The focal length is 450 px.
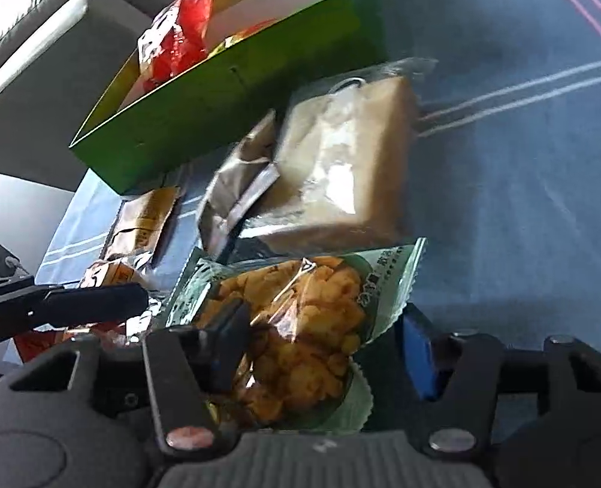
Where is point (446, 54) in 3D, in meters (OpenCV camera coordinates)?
(0.095, -0.124, 0.263)

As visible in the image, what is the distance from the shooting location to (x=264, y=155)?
0.850 ft

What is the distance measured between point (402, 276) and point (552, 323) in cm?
6.1

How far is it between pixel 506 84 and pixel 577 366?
194 mm

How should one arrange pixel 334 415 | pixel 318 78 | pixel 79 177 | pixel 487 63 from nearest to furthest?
pixel 334 415 → pixel 487 63 → pixel 318 78 → pixel 79 177

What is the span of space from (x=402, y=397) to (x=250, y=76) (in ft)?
0.754

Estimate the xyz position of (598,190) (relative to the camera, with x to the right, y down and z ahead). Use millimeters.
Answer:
(125, -20, 155)

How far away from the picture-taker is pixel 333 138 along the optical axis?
0.225 meters

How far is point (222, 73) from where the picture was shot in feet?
0.947

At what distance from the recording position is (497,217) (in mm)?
178

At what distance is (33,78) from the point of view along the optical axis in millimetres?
618

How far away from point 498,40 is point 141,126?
273 mm

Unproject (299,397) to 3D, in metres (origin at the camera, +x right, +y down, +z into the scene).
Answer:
(0.000, 0.045, 0.125)

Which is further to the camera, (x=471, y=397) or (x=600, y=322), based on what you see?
(x=600, y=322)

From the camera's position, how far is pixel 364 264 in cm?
14.8

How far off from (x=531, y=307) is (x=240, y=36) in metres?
0.303

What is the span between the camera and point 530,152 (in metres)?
0.186

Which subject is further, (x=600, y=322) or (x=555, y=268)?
(x=555, y=268)

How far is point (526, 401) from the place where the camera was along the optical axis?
120 millimetres

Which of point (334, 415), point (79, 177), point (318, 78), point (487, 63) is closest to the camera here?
point (334, 415)

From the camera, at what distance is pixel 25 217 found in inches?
47.91

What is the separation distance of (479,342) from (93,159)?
1.211 ft

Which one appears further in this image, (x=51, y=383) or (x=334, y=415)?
(x=334, y=415)
